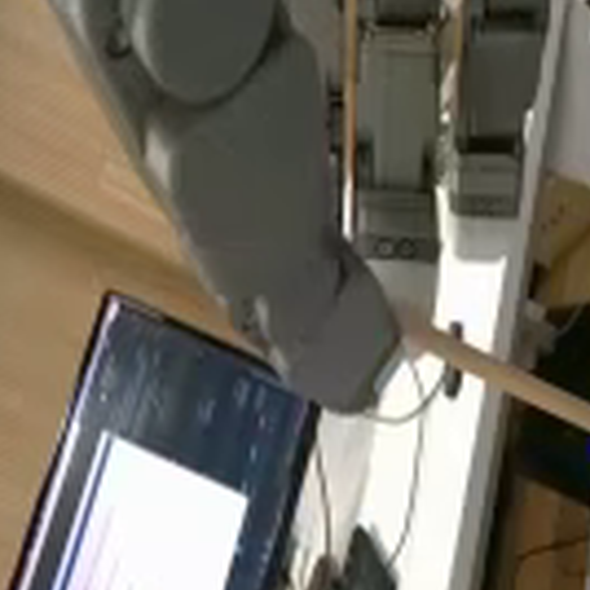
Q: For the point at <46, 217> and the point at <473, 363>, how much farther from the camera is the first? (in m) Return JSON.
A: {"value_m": 2.43}
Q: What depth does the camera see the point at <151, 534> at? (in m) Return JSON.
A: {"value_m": 0.85}
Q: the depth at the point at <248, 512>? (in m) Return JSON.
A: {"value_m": 0.84}
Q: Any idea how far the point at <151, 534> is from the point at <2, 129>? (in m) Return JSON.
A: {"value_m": 1.97}
